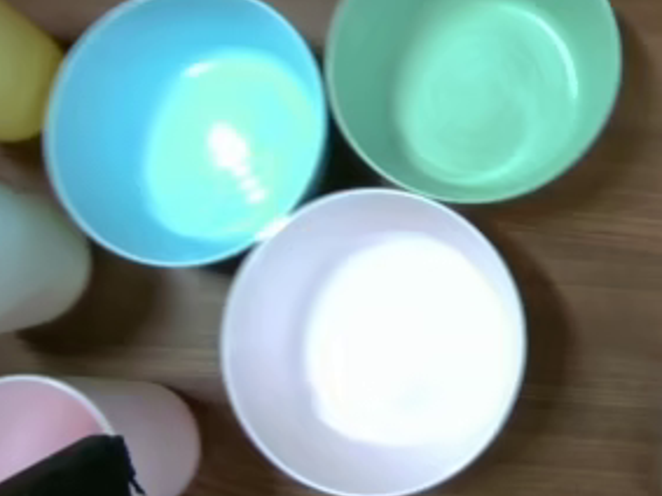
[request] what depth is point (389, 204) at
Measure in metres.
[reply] Roughly 0.309m from the viewpoint.
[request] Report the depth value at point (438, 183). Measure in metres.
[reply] Looks like 0.331m.
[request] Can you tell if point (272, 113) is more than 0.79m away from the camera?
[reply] No
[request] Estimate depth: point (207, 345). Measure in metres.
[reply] I'd estimate 0.369m.
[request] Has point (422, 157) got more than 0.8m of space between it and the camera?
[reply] No
